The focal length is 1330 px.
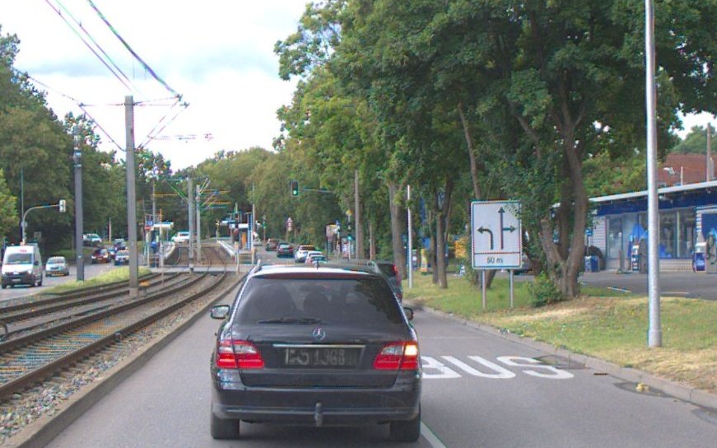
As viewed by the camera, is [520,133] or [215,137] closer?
[520,133]

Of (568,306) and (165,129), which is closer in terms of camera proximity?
(568,306)

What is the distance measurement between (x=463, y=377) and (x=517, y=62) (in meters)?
17.6

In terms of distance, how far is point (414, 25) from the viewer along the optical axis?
98.3ft

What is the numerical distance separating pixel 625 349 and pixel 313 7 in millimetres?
50011

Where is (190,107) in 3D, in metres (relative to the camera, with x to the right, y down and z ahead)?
(-6.65, -4.40, 52.53)

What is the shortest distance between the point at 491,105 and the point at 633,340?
971 cm

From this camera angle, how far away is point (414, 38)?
96.4ft

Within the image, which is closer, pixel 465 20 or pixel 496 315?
pixel 465 20

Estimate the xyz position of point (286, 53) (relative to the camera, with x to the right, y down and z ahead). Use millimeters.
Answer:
(-3558, -8062, 66347)

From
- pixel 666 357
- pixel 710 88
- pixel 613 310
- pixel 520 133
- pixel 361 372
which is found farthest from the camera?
pixel 520 133

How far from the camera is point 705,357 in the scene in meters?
17.4

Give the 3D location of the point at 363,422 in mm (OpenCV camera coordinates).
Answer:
(39, 1455, 10228)

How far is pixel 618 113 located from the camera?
31826 millimetres

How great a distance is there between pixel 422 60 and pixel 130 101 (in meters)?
24.2

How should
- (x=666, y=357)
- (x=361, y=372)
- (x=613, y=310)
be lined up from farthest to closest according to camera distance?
(x=613, y=310) > (x=666, y=357) > (x=361, y=372)

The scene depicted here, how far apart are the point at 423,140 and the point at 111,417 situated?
31.5 m

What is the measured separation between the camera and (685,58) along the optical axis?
3451 cm

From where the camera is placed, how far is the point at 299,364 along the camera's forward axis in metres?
10.2

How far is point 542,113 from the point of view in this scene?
29.4 metres

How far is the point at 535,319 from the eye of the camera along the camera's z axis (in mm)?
28487

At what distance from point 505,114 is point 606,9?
3.43m

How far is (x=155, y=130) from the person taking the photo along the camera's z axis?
5123cm
